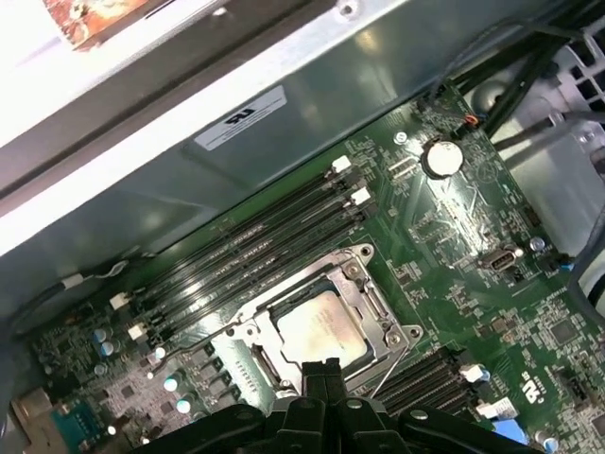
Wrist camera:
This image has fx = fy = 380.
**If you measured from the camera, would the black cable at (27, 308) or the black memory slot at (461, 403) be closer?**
the black cable

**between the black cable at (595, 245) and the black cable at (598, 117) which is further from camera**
the black cable at (598, 117)

